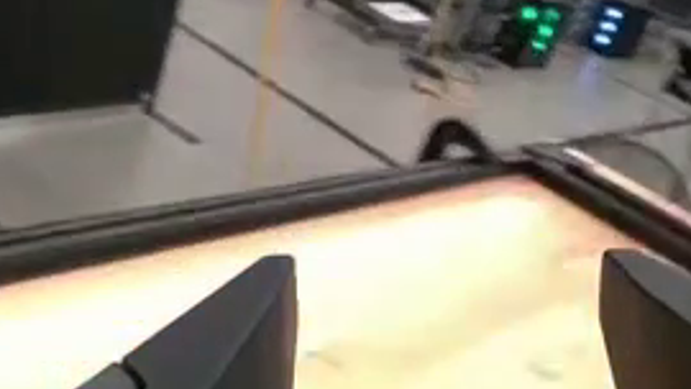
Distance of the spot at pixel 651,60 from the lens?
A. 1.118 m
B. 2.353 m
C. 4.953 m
C

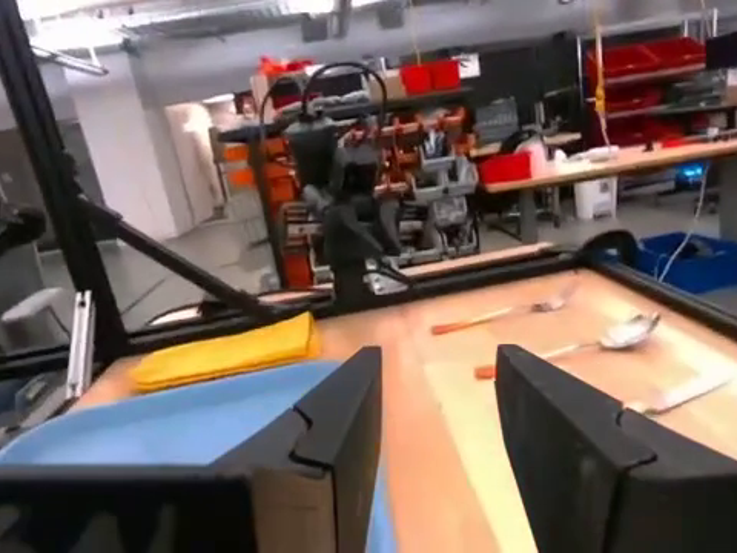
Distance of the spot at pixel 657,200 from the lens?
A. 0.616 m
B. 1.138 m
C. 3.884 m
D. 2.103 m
C

